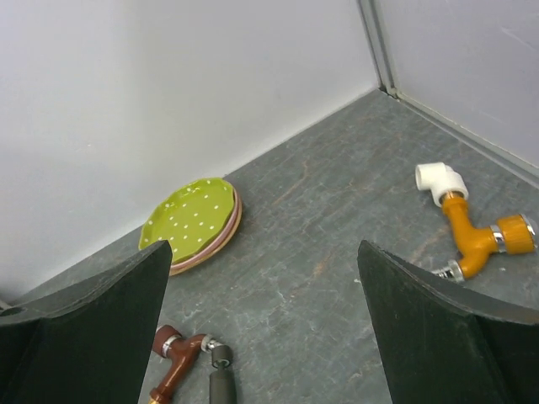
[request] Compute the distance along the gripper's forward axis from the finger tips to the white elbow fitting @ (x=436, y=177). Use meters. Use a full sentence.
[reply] Along the gripper's pointing direction, the white elbow fitting @ (x=436, y=177) lies ahead of the fingertips by 0.204 meters.
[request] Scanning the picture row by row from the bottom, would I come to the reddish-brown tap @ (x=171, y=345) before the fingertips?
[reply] Yes.
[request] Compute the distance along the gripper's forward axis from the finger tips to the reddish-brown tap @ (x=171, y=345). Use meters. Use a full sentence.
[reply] Along the gripper's pointing direction, the reddish-brown tap @ (x=171, y=345) lies ahead of the fingertips by 0.054 meters.
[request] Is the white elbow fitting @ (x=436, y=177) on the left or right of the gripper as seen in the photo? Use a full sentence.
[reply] Relative to my fingers, the white elbow fitting @ (x=436, y=177) is on my right.
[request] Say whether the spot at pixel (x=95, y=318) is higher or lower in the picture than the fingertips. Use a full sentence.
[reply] The spot at pixel (x=95, y=318) is lower in the picture.
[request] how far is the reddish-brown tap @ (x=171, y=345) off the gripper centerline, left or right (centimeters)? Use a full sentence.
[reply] The off-center distance of the reddish-brown tap @ (x=171, y=345) from the gripper centerline is 12.3 centimeters left.
